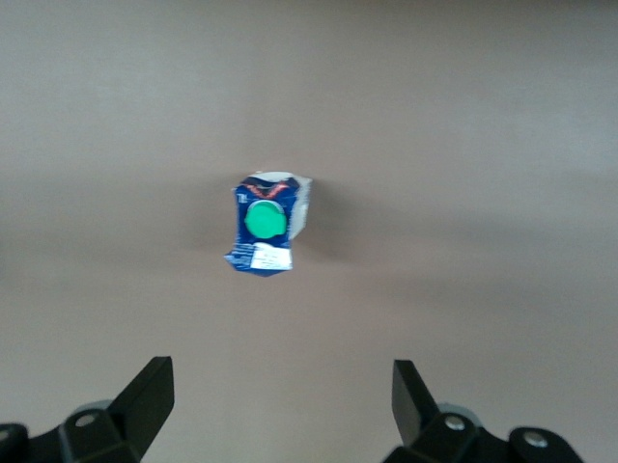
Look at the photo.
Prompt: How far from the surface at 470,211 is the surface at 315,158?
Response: 22.7 centimeters or so.

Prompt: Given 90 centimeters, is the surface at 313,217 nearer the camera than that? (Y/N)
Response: Y

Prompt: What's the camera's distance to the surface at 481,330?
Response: Approximately 55.6 centimeters.

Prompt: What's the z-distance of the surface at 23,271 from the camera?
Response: Looks like 56.0 centimeters.

